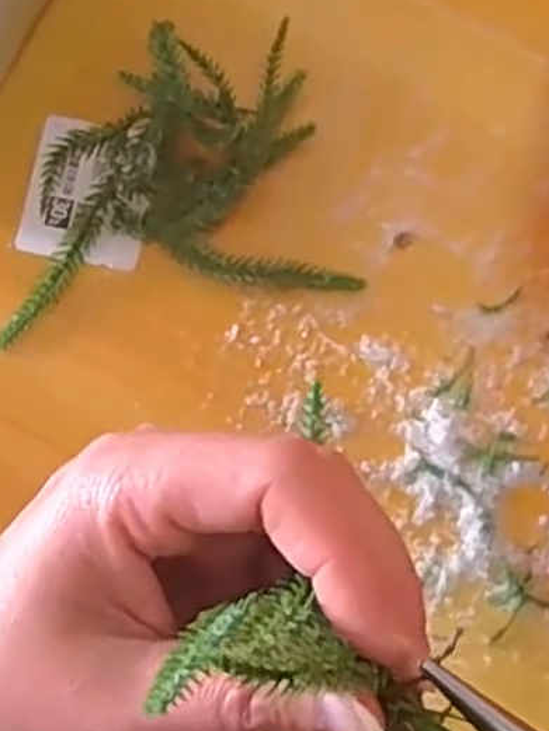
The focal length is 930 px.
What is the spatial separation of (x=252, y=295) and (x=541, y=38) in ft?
0.541

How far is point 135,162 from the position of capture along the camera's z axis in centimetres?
35.6

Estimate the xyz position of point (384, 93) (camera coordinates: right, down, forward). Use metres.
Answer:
(0.045, -0.112, 0.387)

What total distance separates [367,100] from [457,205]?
0.057m

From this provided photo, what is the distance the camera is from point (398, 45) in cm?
39.3

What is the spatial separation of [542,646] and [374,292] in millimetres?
149

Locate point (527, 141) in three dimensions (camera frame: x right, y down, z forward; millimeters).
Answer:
(104, -92, 385)

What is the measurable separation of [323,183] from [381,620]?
0.241 m

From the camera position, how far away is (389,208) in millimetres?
377

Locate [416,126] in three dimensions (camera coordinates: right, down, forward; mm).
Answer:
(58, -98, 385)

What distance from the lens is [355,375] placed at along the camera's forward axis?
1.193 ft

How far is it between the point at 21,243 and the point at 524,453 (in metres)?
0.214

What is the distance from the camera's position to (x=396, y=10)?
397 mm

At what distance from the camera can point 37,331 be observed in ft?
1.198

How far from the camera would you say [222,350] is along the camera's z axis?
0.364 meters

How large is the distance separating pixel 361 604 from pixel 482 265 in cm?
23.3

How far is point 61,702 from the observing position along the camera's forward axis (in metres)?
0.181

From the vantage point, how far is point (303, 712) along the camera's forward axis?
17.2cm
